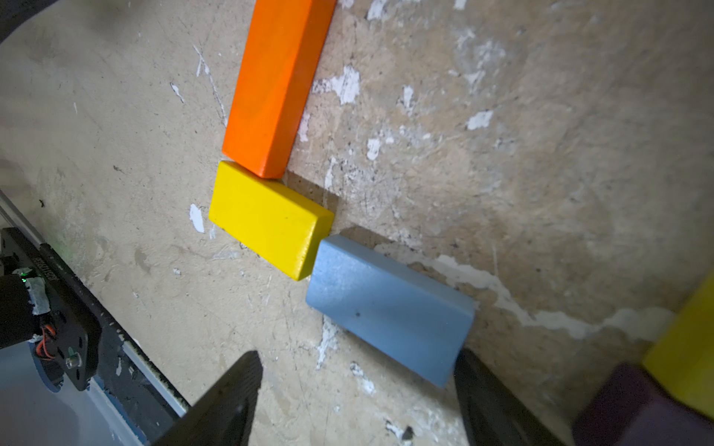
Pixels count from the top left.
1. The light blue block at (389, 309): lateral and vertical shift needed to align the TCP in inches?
0.5 in right, then 0.8 in up
